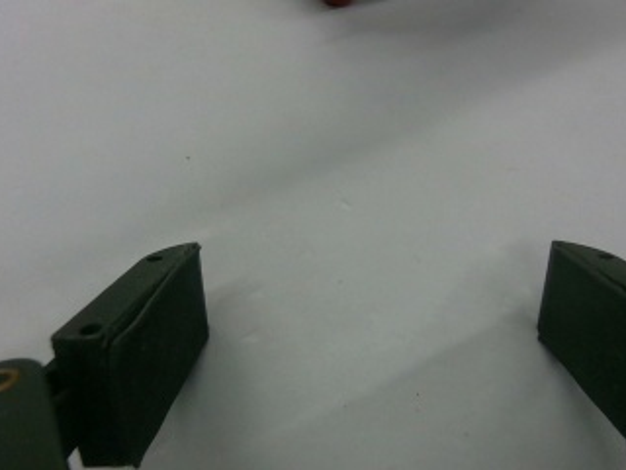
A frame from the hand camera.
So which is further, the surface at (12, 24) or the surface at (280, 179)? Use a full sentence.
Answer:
Of the surface at (12, 24) and the surface at (280, 179), the one sitting further away is the surface at (12, 24).
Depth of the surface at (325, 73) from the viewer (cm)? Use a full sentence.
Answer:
Seen from the camera, the surface at (325, 73) lies at a depth of 14.5 cm.
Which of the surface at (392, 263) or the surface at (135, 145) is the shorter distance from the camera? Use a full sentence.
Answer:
Of the surface at (392, 263) and the surface at (135, 145), the lower depth value goes to the surface at (392, 263).
